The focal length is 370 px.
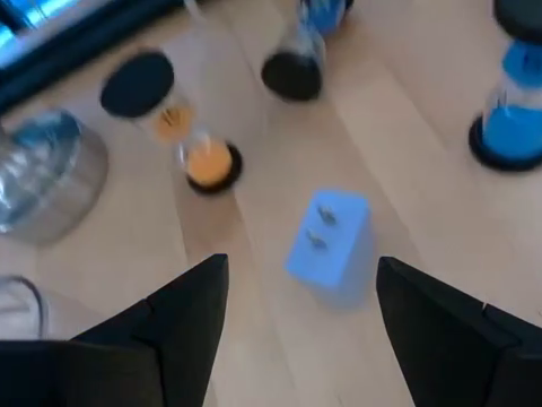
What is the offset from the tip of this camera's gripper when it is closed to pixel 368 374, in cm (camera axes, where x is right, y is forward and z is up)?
(4.2, 7.9, -6.9)

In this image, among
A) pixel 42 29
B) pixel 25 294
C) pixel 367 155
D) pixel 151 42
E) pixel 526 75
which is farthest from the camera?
pixel 42 29

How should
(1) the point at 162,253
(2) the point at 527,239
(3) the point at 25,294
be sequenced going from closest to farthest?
1. (2) the point at 527,239
2. (1) the point at 162,253
3. (3) the point at 25,294

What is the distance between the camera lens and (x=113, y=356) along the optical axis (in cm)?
4.4

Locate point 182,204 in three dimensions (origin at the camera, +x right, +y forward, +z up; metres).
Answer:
(-0.069, 0.285, 0.000)

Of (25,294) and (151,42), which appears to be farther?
(151,42)

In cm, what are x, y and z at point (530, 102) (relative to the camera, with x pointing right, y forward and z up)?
(12.9, 18.2, 5.0)

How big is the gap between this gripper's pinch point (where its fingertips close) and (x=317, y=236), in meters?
0.060

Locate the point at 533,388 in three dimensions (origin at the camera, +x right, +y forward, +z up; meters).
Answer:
(0.037, 0.051, -0.026)

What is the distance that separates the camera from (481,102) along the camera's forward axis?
0.770 feet

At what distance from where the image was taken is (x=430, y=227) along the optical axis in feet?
0.693

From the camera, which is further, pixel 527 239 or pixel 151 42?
pixel 151 42

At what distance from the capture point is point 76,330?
26.6cm

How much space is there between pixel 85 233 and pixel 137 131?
0.343 ft

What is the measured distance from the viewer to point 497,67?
0.242 meters

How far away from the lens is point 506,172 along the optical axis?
8.26 inches

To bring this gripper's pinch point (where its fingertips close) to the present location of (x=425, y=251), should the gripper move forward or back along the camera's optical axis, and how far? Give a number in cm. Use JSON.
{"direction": "forward", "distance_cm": 9.7}

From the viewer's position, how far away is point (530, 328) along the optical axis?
0.064 meters

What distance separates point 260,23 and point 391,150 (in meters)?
0.198

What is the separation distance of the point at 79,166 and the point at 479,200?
0.303m

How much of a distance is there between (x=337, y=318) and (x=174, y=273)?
12.0cm

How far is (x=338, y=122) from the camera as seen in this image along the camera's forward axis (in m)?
0.267

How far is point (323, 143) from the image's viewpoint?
10.38 inches

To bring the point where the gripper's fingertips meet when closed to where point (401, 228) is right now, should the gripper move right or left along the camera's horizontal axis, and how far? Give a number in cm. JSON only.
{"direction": "right", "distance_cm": 6.8}

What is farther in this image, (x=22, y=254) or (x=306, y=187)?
(x=22, y=254)

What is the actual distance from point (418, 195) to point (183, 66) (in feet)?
0.860
